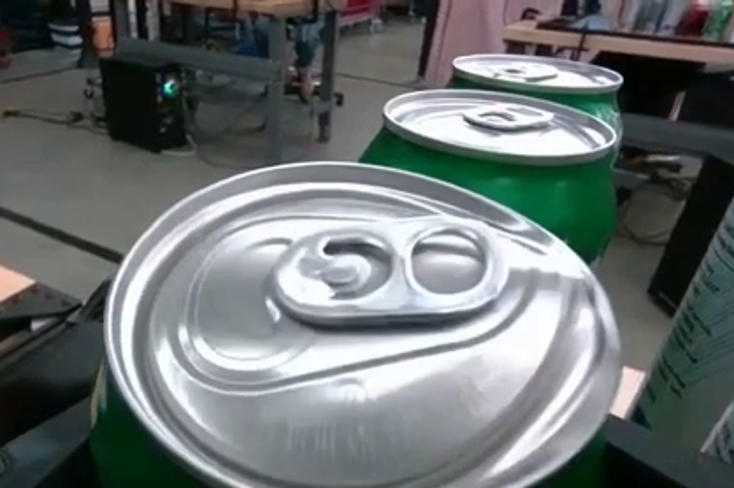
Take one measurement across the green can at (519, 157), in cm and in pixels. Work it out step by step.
True size ≈ 5.9 cm
Edge pixels: (390, 100), (615, 200)
Apparent size = sqrt((615 - 390)^2 + (200 - 100)^2) = 246 px
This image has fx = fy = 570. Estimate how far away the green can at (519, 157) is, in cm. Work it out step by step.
Distance from the camera = focal length * true size / apparent size = 570 * 5.9 / 246 = 13.7 cm
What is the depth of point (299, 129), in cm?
346.5
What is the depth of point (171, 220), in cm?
8.3
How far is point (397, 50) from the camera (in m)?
4.945
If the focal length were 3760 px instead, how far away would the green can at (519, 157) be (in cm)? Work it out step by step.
Distance from the camera = focal length * true size / apparent size = 3760 * 5.9 / 246 = 90.2 cm
